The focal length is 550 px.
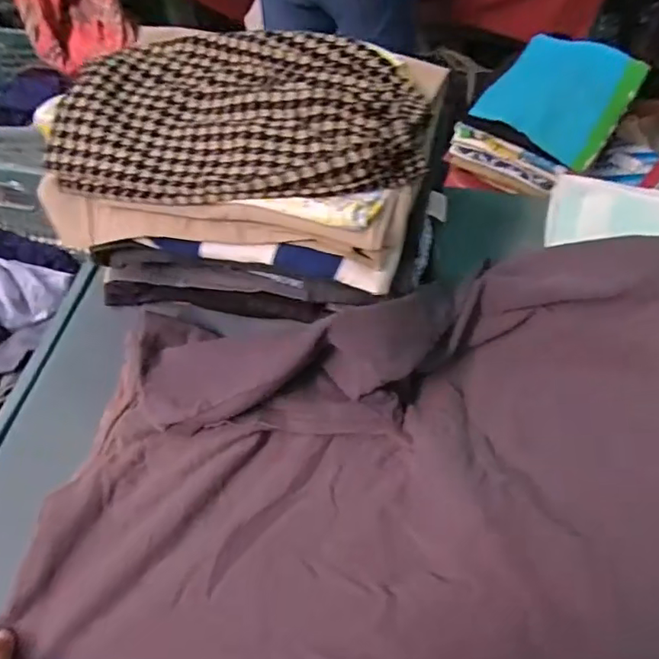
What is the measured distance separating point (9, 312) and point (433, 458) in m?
0.611

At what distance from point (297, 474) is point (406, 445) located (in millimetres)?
104

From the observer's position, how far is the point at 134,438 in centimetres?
52.3

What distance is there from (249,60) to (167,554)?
44.4cm

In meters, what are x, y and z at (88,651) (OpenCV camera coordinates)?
(-0.186, 0.249, 0.425)

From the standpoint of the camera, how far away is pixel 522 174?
108.3cm

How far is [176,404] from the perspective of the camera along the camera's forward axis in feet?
1.708

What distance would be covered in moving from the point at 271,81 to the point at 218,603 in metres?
0.445

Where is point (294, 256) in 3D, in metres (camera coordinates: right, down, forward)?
(-0.029, -0.060, 0.454)

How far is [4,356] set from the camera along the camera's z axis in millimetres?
763

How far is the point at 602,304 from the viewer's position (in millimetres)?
554

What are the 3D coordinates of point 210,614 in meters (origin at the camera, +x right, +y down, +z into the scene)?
(-0.096, 0.231, 0.445)

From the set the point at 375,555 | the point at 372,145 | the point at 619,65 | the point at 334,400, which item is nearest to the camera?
the point at 372,145

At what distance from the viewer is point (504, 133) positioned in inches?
40.75

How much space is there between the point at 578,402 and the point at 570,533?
13.1cm

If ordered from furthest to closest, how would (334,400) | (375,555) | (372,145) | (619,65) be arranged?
(619,65)
(334,400)
(375,555)
(372,145)

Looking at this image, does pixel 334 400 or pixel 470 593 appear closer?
pixel 470 593

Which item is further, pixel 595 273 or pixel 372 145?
pixel 595 273

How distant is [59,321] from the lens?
1.970ft

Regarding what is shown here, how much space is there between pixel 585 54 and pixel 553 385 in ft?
2.901

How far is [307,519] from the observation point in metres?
0.487

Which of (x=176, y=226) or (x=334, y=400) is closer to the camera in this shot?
(x=176, y=226)

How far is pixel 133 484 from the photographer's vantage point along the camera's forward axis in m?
0.500
